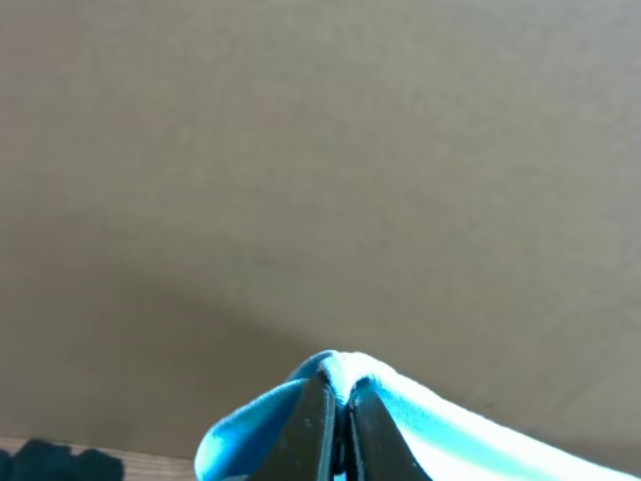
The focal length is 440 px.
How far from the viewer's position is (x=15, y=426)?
20.21 inches

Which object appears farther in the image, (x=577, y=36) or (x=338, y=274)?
(x=338, y=274)

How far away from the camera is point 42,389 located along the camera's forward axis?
18.49 inches

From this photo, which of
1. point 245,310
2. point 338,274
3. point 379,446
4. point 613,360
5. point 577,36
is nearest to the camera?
point 379,446

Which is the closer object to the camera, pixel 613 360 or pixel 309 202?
pixel 309 202

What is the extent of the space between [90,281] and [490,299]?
34.6cm

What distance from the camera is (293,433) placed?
66mm

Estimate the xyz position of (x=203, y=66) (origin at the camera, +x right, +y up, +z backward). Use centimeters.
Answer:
(-6.7, 10.1, -25.5)

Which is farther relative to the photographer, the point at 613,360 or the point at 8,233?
the point at 613,360

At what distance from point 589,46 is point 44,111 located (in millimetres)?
330

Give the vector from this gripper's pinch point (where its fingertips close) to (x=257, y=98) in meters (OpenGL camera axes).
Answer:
(-0.042, 0.120, -0.171)

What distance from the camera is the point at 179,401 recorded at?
0.487 metres

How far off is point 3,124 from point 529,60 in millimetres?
325

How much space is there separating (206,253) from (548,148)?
26.3 centimetres

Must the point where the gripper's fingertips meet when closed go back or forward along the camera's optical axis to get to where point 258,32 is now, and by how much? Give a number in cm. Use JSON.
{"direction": "forward", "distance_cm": 14.7}

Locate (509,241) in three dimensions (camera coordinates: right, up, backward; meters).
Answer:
(0.151, -0.001, -0.339)

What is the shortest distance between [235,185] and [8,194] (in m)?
0.159

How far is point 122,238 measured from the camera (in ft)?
1.110

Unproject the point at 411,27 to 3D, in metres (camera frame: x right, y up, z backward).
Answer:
(0.051, 0.119, -0.239)

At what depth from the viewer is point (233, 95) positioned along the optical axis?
0.265 metres

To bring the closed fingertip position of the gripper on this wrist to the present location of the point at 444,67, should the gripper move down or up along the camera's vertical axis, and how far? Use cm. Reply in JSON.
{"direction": "up", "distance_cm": 13.6}

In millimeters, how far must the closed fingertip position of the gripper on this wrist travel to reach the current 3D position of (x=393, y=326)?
322

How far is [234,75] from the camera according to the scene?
0.257 meters

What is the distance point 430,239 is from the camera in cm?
33.7

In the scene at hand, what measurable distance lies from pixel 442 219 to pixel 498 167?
5.5 cm

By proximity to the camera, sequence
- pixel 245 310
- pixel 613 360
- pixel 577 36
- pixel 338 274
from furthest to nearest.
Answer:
pixel 613 360 → pixel 245 310 → pixel 338 274 → pixel 577 36

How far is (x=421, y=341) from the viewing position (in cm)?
42.3
